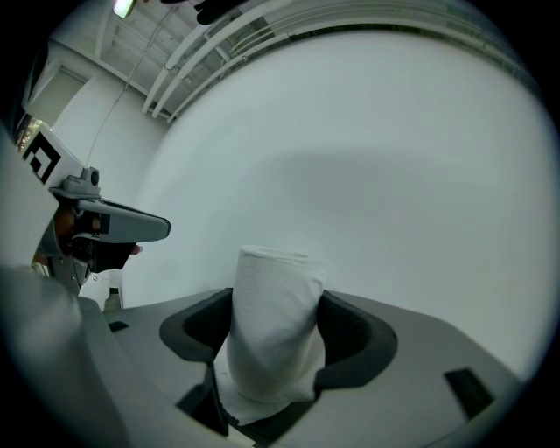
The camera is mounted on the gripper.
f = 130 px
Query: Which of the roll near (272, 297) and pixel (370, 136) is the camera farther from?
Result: pixel (370, 136)
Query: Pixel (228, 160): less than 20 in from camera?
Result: yes
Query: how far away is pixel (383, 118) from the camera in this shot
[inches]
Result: about 4.9 in
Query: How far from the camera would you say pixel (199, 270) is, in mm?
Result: about 205 mm
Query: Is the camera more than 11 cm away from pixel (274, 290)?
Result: no
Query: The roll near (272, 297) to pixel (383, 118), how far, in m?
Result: about 0.248 m
